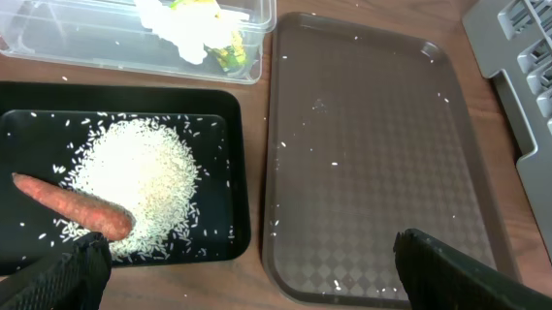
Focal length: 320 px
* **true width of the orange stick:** 0.025 m
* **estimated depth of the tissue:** 0.342 m
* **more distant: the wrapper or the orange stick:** the wrapper
